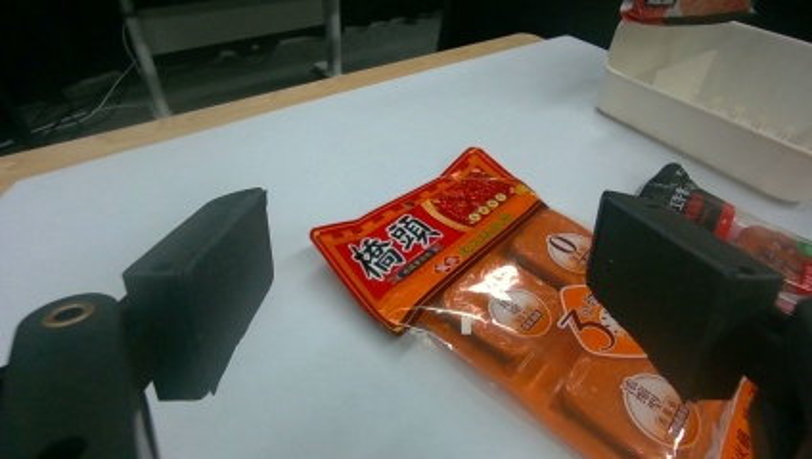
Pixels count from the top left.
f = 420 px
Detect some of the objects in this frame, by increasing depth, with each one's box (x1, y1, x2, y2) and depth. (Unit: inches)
1. orange snack package: [310, 147, 747, 457], 10.6 in
2. red food package: [310, 149, 544, 333], 10.7 in
3. white plastic basket: [599, 23, 812, 203], 18.2 in

